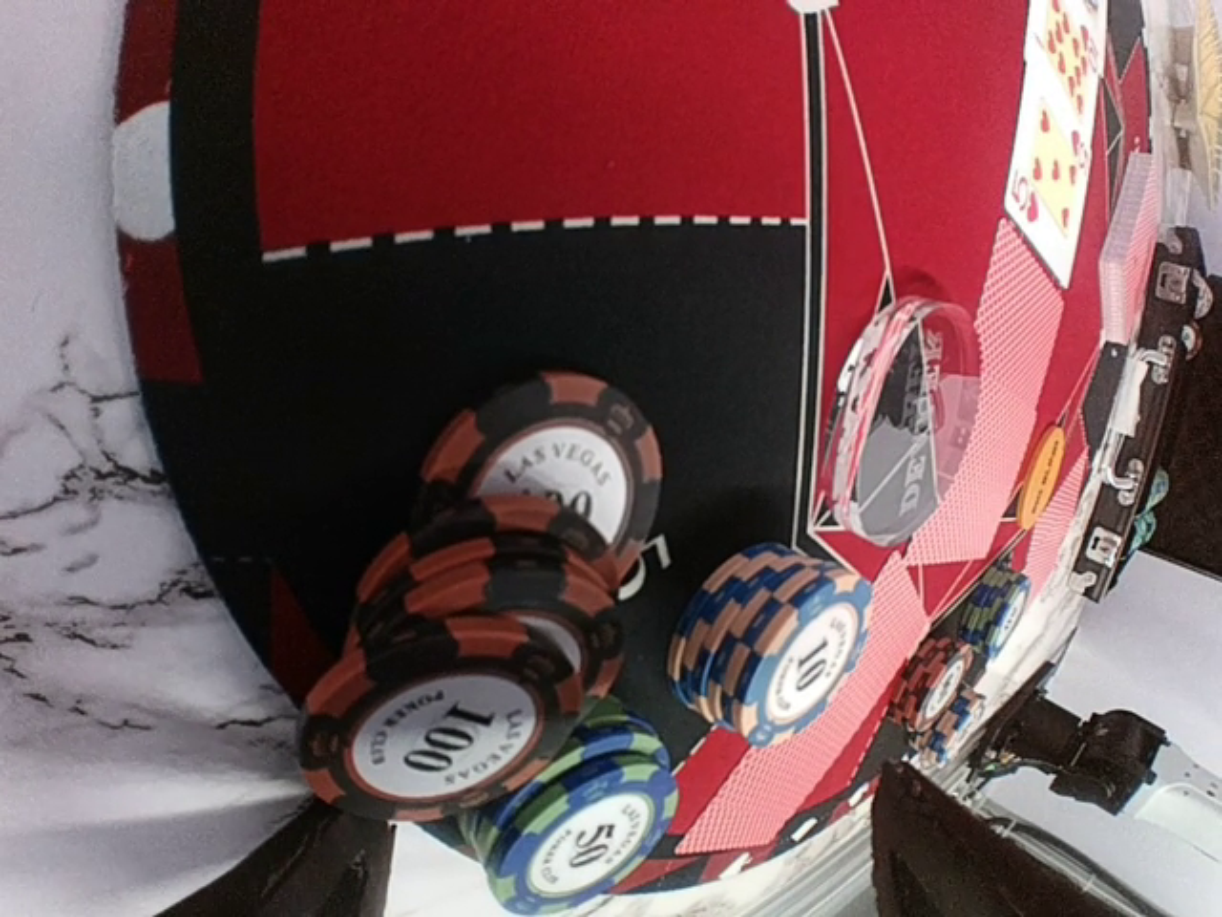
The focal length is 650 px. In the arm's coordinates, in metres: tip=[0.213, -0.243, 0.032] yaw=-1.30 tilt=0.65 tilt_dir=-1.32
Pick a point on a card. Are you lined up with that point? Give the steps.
Card: at (1051, 161)
Spot straight below the gripper: (605, 782)
Error right in the picture ≈ 0.198 m
Error up in the picture ≈ 0.108 m
Picture right, in the arm's axes = (cos(yaw), sin(yaw)) = (cos(-1.30), sin(-1.30)) = (0.267, -0.964)
Picture up, in the arm's axes = (-sin(yaw), cos(yaw)) = (0.964, 0.267)
Move = error right · picture right + error up · picture up = 0.198 · (0.267, -0.964) + 0.108 · (0.964, 0.267) = (0.157, -0.162) m
Goal = tip + move = (0.213, -0.243) + (0.157, -0.162) = (0.370, -0.405) m
Length of the move = √(0.157² + (-0.162)²) = 0.226 m
Lined up (within 0.02 m)? 0.226 ≥ 0.02, so no
